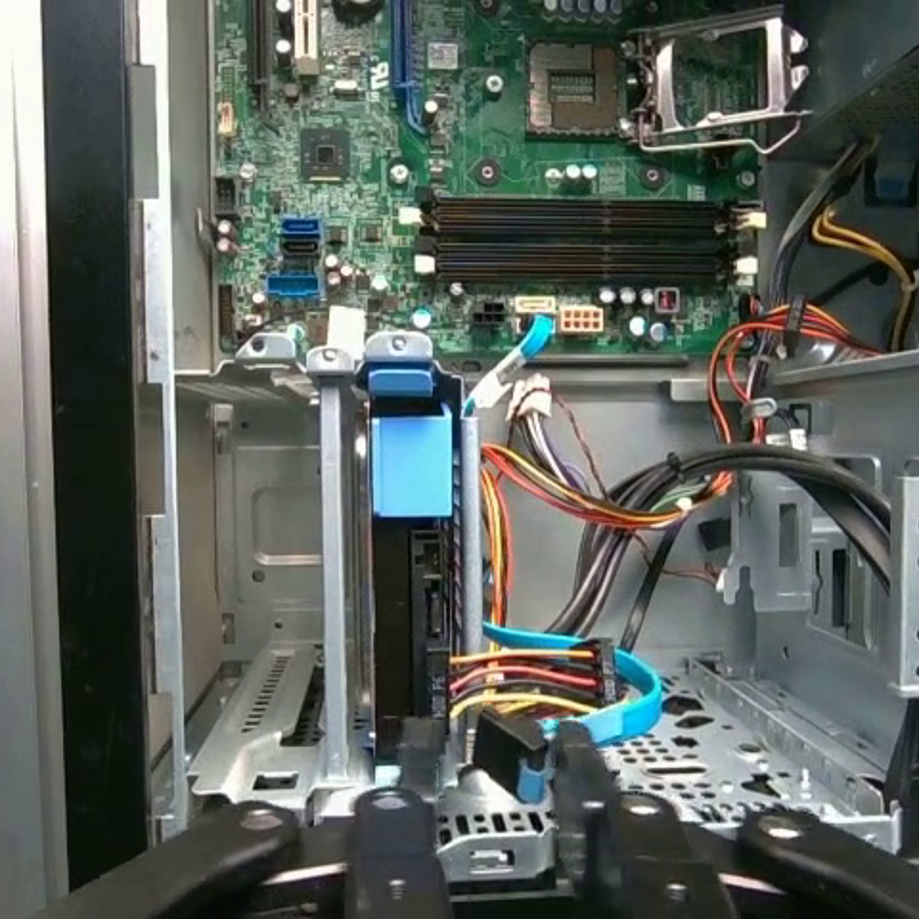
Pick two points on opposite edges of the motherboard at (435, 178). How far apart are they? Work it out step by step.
True size ≈ 24.2 cm
Edges: (215, 178), (757, 178)
Size in the image = 757 − 215 = 542 px
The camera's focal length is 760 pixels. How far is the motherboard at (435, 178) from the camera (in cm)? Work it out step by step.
Distance from the camera = focal length × true size / size in the image = 760 × 24.2 / 542 = 33.9 cm
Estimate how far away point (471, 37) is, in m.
0.338
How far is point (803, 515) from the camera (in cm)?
30.9
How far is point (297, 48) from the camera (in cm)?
32.1
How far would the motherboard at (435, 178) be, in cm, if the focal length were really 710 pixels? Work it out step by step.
Distance from the camera = focal length × true size / size in the image = 710 × 24.2 / 542 = 31.7 cm
